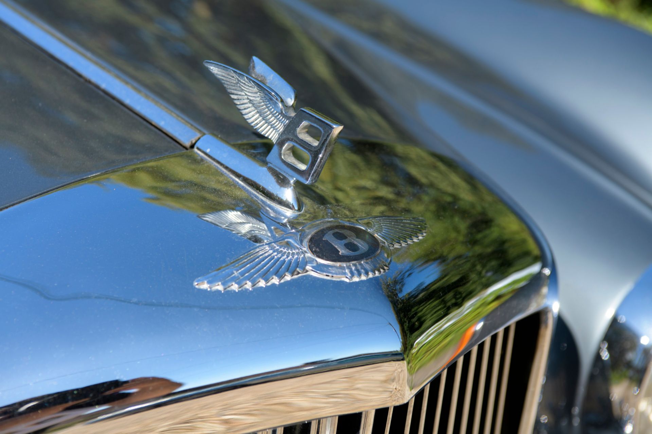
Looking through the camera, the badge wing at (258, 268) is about 438 mm away.
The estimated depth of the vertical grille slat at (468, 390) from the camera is 533 mm.
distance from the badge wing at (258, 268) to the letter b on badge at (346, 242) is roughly 45 mm
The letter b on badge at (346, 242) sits 459 mm from the camera.
